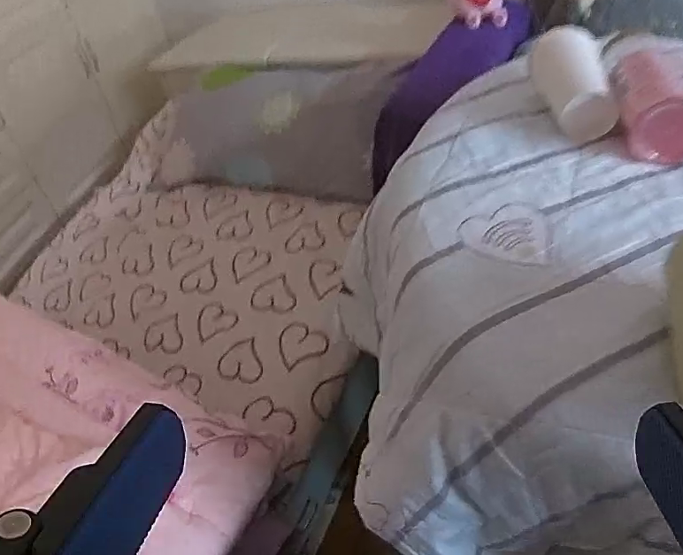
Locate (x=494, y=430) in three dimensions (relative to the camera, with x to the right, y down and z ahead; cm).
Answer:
(8.5, 8.8, 29.2)

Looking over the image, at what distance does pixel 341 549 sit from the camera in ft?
2.971

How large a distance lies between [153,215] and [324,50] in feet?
1.950

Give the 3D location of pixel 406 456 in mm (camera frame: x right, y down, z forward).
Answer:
(41, 118, 345)

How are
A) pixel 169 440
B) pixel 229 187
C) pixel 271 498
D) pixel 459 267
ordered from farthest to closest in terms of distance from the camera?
1. pixel 229 187
2. pixel 271 498
3. pixel 459 267
4. pixel 169 440

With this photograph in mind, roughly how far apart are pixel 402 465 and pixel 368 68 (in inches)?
40.25

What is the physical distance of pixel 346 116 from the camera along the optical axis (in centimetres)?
109.7

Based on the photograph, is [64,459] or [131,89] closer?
[64,459]

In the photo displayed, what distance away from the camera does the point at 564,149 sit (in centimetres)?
41.0

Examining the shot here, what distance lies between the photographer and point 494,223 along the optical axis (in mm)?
364

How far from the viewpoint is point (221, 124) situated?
125.0cm

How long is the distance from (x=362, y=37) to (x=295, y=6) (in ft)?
1.549

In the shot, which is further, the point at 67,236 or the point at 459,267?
the point at 67,236

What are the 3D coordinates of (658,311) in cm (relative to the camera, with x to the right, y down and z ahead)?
(18.4, 2.2, 28.1)

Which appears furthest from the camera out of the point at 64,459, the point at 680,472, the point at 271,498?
the point at 271,498

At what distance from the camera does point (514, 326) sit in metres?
0.303

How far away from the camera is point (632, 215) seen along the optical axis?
0.341 m

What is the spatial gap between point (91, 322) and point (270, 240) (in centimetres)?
41.5

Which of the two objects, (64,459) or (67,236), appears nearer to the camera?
(64,459)

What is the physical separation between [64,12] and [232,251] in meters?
1.208

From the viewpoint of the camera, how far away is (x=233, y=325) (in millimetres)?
952

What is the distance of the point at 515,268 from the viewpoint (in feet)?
1.091

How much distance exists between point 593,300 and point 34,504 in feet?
1.884
